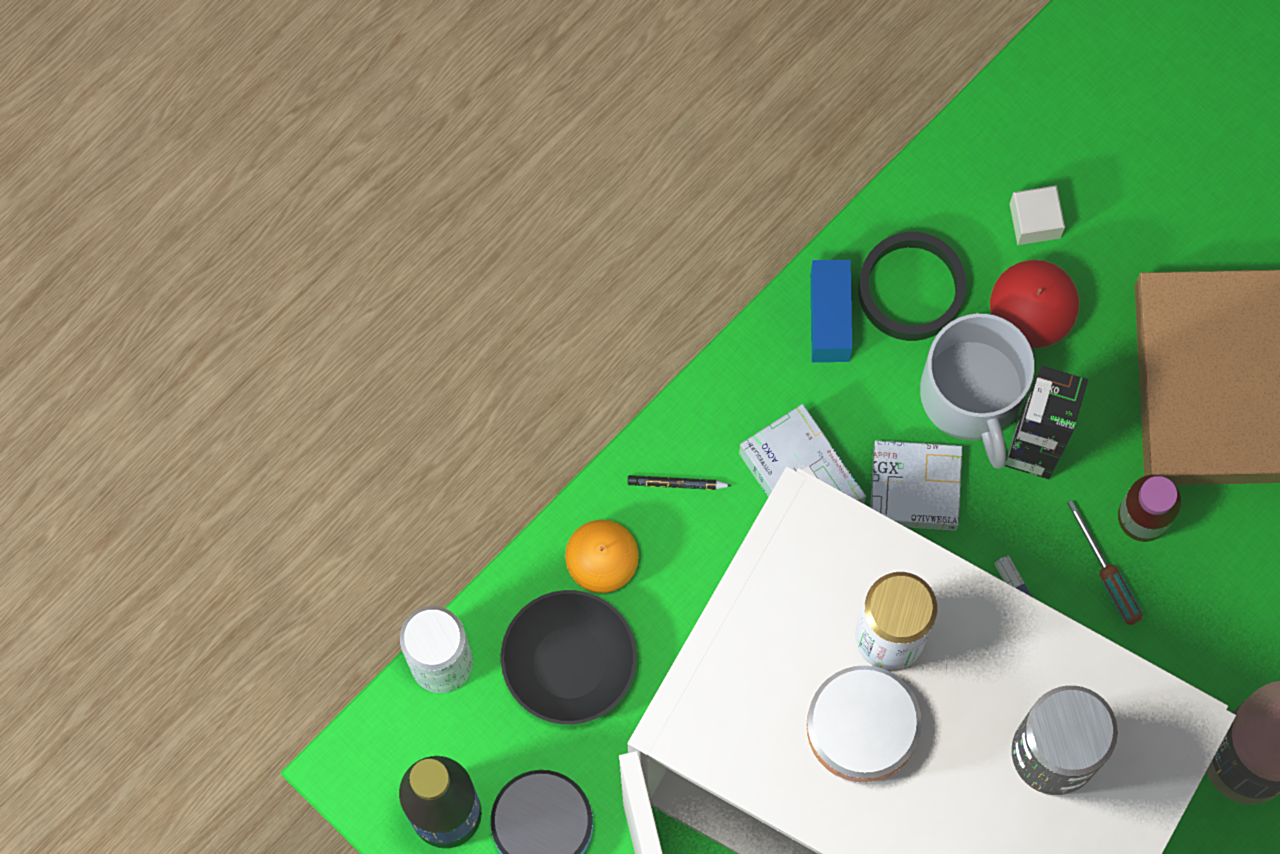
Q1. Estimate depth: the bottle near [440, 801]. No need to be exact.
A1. It's 2.8 m away.

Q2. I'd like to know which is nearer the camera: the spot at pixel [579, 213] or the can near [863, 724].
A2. The can near [863, 724] is closest.

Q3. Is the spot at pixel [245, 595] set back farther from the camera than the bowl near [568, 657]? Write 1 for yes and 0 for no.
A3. 1

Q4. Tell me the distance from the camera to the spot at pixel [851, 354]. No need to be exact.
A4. Depth: 3.1 m.

